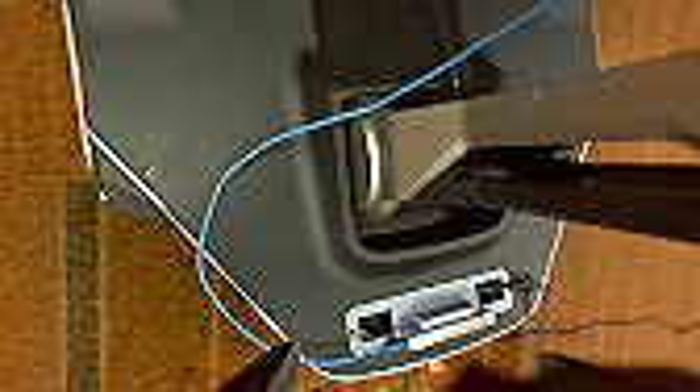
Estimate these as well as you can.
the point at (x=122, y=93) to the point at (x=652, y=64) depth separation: 203 millimeters
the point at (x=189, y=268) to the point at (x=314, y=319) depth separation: 264 millimeters
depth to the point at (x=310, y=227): 394 millimeters
